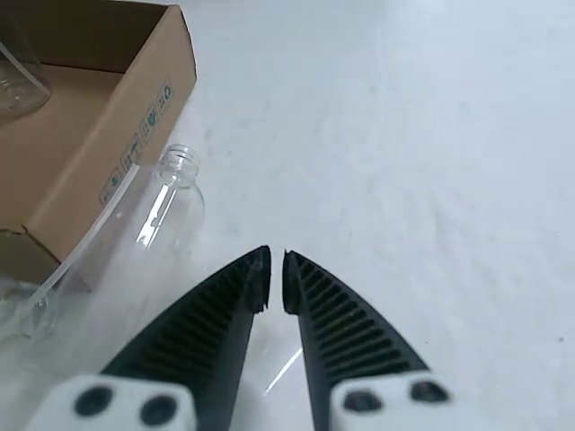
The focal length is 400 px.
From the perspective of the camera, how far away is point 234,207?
0.666 feet

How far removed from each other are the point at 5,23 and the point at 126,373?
23.6 cm

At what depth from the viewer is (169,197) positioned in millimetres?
205

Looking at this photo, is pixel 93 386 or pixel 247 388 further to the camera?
pixel 247 388

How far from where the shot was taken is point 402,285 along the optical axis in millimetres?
180

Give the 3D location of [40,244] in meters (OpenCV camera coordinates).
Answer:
(-0.091, 0.010, 0.144)

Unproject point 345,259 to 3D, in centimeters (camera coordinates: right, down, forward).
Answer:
(2.2, 2.0, 18.7)

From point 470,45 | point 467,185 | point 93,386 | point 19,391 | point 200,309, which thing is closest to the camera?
point 93,386

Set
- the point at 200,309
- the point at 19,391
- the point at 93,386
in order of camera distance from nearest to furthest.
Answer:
1. the point at 93,386
2. the point at 200,309
3. the point at 19,391

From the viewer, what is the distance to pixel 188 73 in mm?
238

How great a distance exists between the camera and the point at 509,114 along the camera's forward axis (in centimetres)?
24.7

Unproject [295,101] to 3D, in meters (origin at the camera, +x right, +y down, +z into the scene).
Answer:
(-0.001, -0.070, 0.248)

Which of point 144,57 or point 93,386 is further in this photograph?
point 144,57

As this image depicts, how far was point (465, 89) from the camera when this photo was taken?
26.0cm

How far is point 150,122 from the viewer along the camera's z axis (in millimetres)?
202

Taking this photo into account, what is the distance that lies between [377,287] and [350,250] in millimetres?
21

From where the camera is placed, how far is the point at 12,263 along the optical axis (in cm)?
15.8

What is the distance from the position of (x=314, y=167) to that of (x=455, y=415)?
6.26 inches

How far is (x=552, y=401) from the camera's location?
0.504 feet

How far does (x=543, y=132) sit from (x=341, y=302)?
0.650ft

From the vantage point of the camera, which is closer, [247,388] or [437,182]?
[247,388]

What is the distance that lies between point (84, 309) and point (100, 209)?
0.138 feet

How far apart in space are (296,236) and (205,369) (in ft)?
0.366
